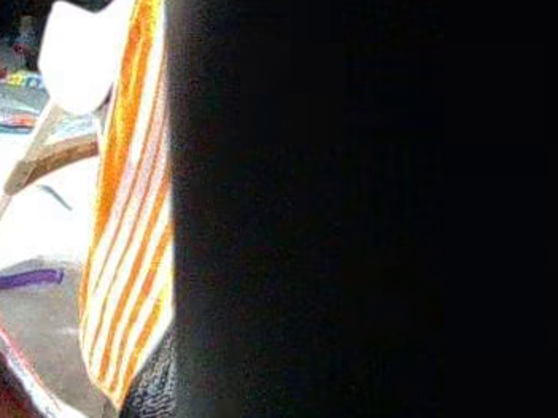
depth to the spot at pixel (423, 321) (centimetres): 6.2
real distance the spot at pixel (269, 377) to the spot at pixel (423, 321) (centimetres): 1.7
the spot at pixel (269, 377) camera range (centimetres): 6.7
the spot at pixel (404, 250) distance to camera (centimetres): 6.2
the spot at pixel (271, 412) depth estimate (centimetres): 6.7
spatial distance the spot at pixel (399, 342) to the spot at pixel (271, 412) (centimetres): 1.6
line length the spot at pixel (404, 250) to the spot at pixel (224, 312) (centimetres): 2.0
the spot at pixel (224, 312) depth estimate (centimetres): 6.7
